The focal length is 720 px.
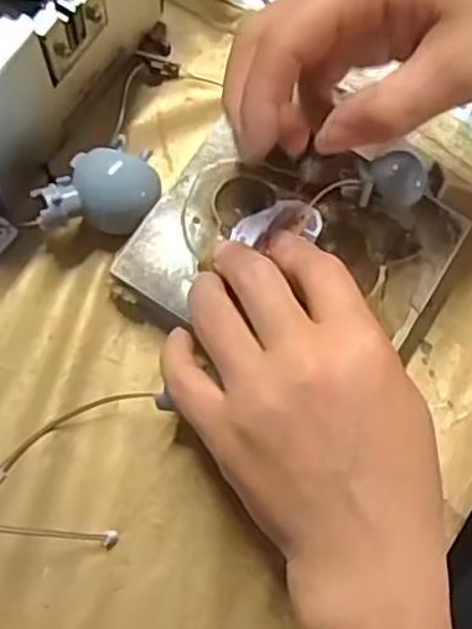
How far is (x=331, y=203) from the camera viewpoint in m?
0.294

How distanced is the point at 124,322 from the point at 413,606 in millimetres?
162

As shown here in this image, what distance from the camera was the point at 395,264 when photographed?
0.297 m

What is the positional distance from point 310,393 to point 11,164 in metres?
0.177

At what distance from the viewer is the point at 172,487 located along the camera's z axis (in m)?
0.293

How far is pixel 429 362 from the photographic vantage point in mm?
312

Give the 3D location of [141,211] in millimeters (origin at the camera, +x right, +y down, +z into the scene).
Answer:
(-40, -44, 306)

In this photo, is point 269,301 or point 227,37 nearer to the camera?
point 269,301

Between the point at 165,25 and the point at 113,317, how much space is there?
0.497 ft

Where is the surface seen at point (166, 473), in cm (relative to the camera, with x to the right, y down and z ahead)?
(-2.8, 6.5, 29.4)

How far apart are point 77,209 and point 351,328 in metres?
0.133

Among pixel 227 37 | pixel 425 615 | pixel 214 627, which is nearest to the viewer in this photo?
pixel 425 615

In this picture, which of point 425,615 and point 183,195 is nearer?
point 425,615

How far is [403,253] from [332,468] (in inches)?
4.52

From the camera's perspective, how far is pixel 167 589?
0.281 m

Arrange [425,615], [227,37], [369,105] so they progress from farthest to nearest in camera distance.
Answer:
[227,37] > [369,105] > [425,615]

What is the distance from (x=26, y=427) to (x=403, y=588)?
0.162 metres

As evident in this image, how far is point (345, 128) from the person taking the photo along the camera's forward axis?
0.247 metres

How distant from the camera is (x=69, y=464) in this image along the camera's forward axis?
0.292m

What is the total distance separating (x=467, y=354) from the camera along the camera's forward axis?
0.314 m

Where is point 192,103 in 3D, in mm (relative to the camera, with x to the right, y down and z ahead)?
(-20, -99, 337)

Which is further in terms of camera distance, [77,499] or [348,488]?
[77,499]

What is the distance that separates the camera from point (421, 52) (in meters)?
0.232
